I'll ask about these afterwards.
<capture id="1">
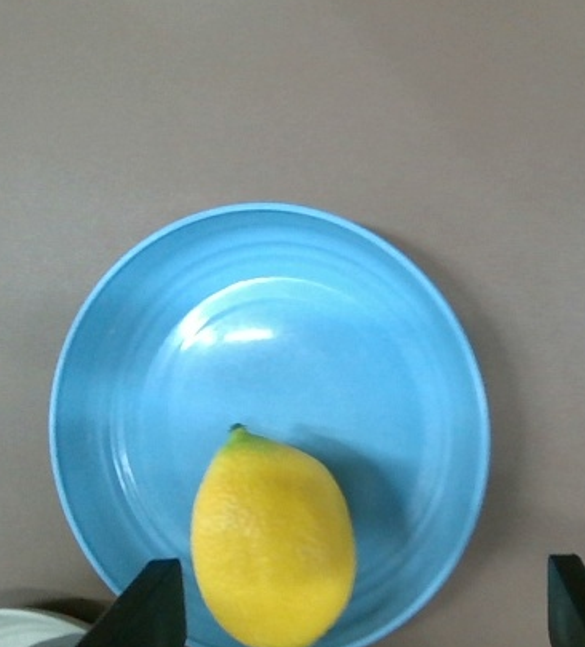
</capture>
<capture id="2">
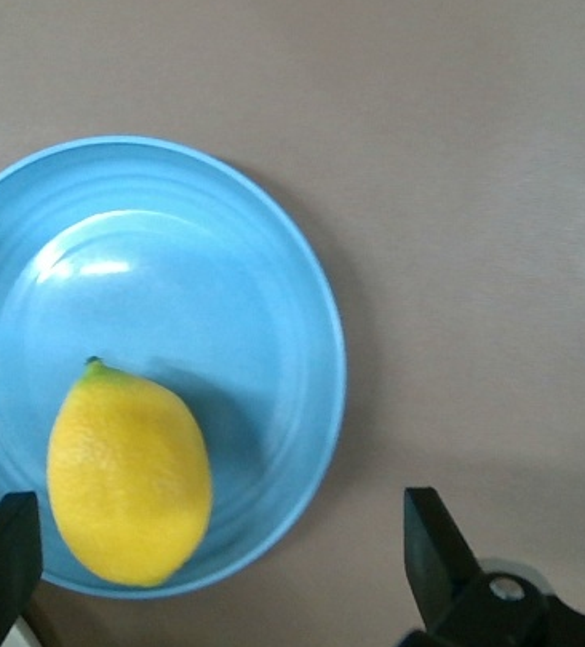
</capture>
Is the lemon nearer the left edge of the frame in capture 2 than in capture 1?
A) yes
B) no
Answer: A
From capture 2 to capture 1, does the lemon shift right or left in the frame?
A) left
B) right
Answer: B
